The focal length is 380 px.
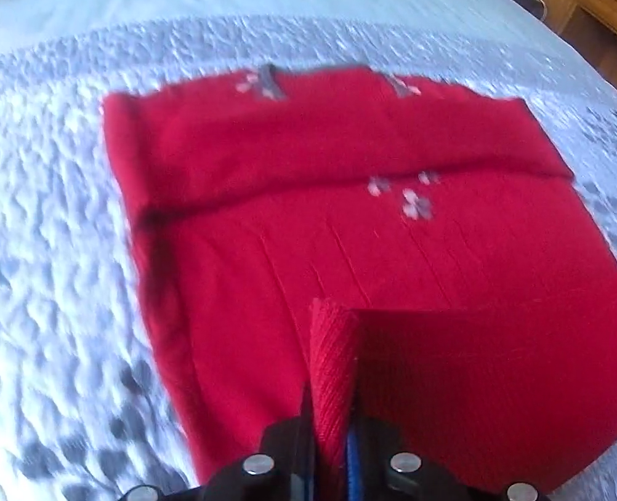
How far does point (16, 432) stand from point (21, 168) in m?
0.213

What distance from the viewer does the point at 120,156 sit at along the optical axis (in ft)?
0.831

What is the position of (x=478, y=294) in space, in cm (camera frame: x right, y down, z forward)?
(11.8, 2.9, 24.3)

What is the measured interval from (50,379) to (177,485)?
0.090 metres

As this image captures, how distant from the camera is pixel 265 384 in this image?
181mm

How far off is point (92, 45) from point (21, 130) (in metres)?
0.185

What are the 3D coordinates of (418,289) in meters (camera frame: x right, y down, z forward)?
(0.071, 0.025, 0.236)

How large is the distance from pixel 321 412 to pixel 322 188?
20.9cm

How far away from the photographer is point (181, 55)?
1.258ft

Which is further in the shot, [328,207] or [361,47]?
[361,47]

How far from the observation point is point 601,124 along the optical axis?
0.483 m

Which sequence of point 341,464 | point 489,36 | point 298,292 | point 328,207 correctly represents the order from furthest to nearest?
point 489,36 → point 328,207 → point 298,292 → point 341,464

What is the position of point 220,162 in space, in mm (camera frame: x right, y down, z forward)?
(-66, -67, 275)

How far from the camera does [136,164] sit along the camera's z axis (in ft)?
0.832

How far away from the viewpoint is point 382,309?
0.222 metres

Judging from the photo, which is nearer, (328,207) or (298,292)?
(298,292)

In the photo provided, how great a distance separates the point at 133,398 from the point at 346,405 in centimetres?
12.9

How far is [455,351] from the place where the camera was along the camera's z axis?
130 mm

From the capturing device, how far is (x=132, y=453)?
0.148 metres

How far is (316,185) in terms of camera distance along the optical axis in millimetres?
281

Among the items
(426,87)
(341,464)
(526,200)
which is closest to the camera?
(341,464)

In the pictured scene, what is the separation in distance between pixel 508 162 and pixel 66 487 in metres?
0.443

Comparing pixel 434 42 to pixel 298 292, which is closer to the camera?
pixel 298 292
